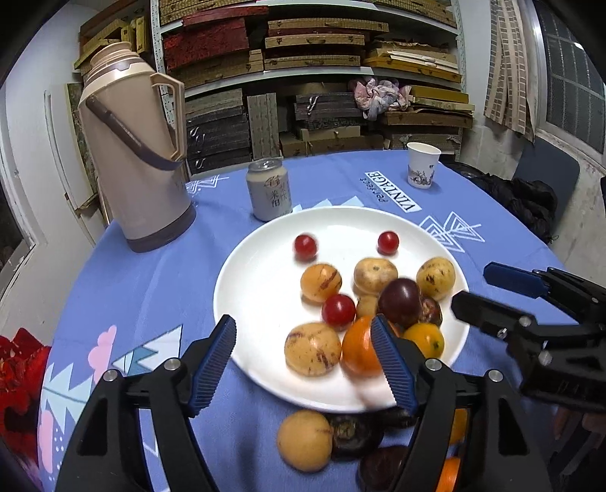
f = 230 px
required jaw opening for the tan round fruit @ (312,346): 43 millimeters
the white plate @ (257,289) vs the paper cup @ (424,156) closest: the white plate
